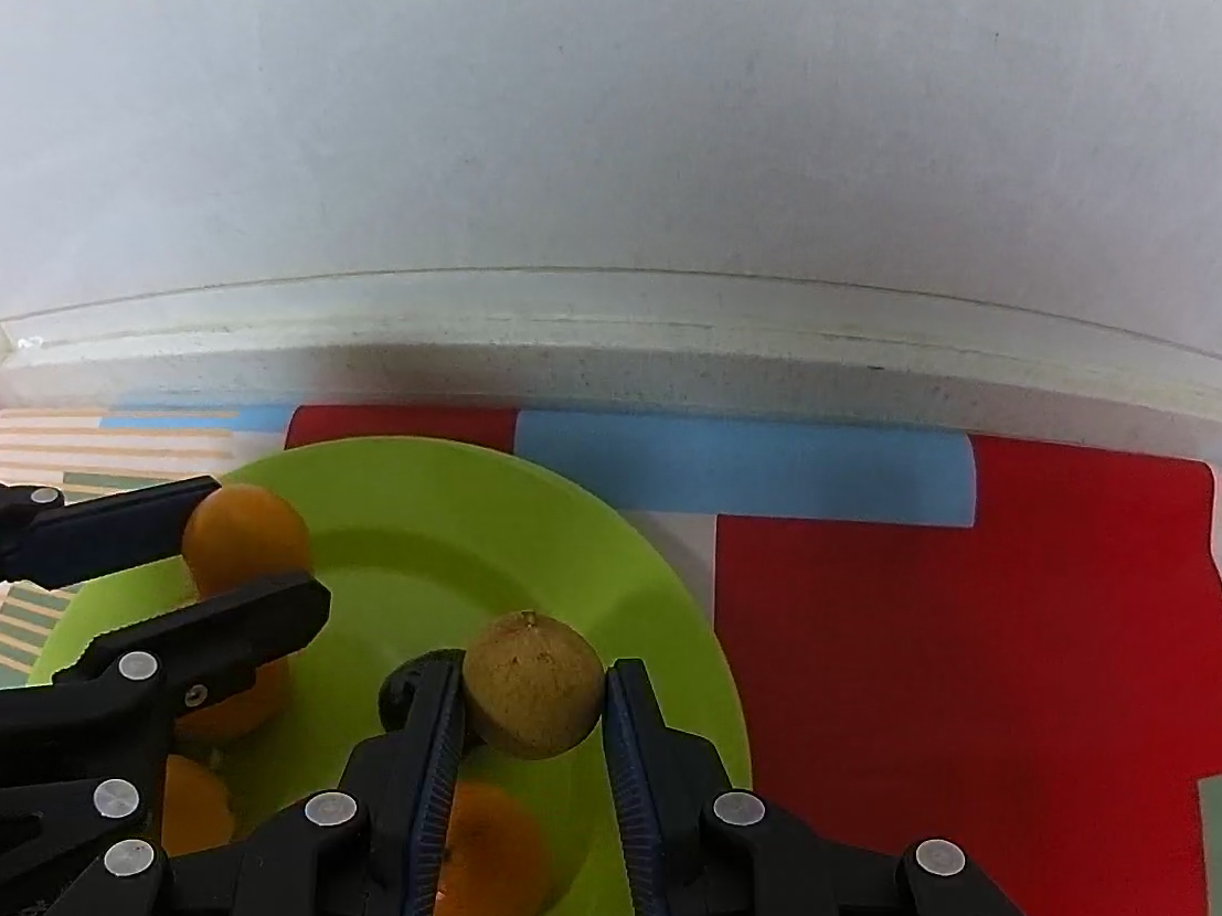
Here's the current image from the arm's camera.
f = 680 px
Would you mind estimating how wide the brownish-yellow round fruit at (531,696) is in centimetres?
Answer: 2.4
Between the bright patterned mat at (965,622) and the brownish-yellow round fruit at (531,696), how far is it in centimetres?
Answer: 14.4
Find the distance between the brownish-yellow round fruit at (531,696) and the camera. (in centimetres)
Answer: 11.0
What's the range from the camera to the bright patterned mat at (965,622) in centimetres?
Answer: 17.2
